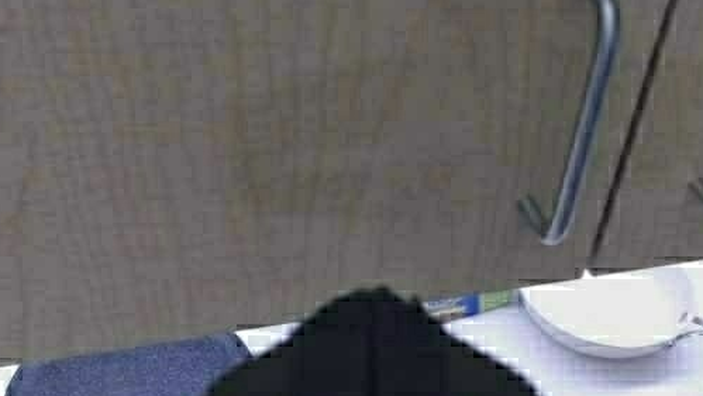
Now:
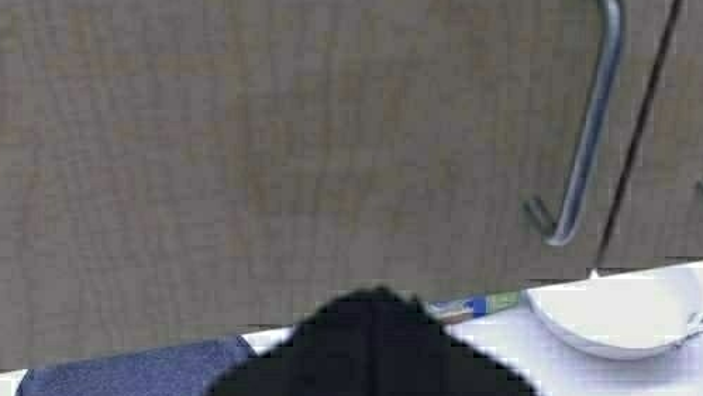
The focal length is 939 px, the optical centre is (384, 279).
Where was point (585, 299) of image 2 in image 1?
[578, 299]
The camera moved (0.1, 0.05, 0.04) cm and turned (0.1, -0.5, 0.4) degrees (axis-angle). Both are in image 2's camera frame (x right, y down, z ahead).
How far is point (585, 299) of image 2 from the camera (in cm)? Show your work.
Match in image 1: (578, 299)
Lens distortion: small
Corrected for the turn = (578, 299) rotated by (-0.1, 0.5, -0.4) degrees = (587, 299)
Parallax in x = 587 - 585 = 2 px, too small to triangulate
Estimated depth ≈ 85.3 cm
